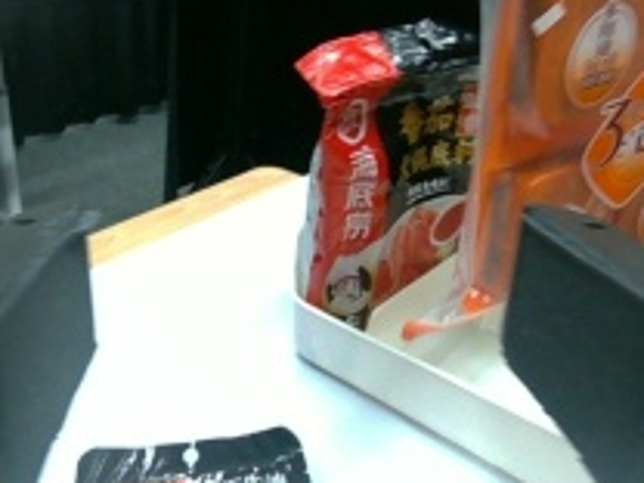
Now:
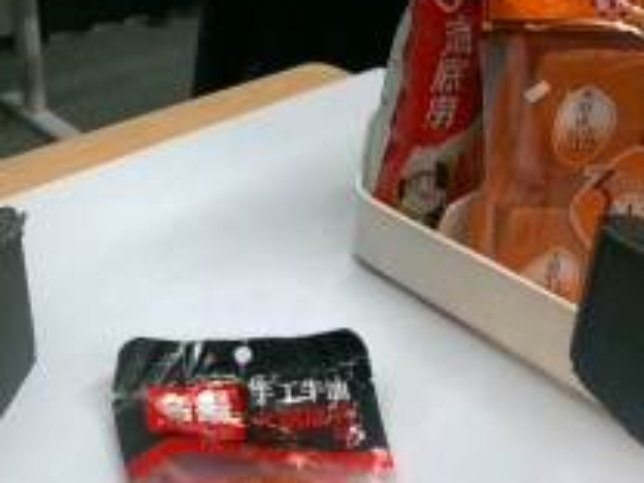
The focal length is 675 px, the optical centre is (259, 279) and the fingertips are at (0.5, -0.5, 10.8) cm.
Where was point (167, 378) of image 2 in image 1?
out of view
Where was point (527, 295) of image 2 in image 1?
[444, 385]
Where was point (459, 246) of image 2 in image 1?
[384, 344]
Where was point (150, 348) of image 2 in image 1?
[106, 456]
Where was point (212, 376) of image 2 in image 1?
[163, 477]
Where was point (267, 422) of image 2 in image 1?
out of view
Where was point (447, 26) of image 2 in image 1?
[352, 156]
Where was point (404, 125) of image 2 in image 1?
[325, 239]
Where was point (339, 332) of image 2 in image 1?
[275, 430]
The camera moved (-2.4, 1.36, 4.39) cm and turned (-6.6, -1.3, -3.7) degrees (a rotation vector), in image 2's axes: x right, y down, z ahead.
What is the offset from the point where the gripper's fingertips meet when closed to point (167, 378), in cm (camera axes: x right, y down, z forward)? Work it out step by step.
In image 1: out of view, so can't triangulate
Depth by eye ≈ 30.2 cm
Right of the camera = (x − centre x) × depth ÷ focal length = (167 − 259) × 30.2 ÷ 675 = -4.1 cm
Down from the camera = (y − centre y) × depth ÷ focal length = (378 − 279) × 30.2 ÷ 675 = 4.4 cm
Offset = (right, down, depth) − fingertips = (-4.1, 4.4, 30.2) − (0.5, -0.5, 10.8) = (-4.6, 4.9, 19.4) cm
Is that point where the fingertips would close? no
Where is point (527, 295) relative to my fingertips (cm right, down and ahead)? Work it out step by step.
In image 1: (444, 385)
Lens distortion: small
Without the rotation = (444, 385) rotated by (6.6, 1.3, 3.7) degrees = (453, 319)
Parallax in x = 453 − 527 = -74 px
Pixels from centre = 453 − 259 = 194 px
Depth = (focal length × move right − pixels from centre × move ahead) ÷ parallax = (675 × (-2.4) − 194 × 4.39) ÷ (-74) = (-1620 − 851.66) ÷ (-74) = -2471.66 ÷ (-74) = 33.4 cm
Right of the camera = (x − centre x) × depth ÷ focal length = (527 − 259) × 33.4 ÷ 675 = 13.3 cm
Down from the camera = (y − centre y) × depth ÷ focal length = (295 − 279) × 33.4 ÷ 675 = 0.8 cm
Offset = (right, down, depth) − fingertips = (13.3, 0.8, 33.4) − (0.5, -0.5, 10.8) = (12.8, 1.3, 22.6) cm
Is that point where the fingertips would close? no
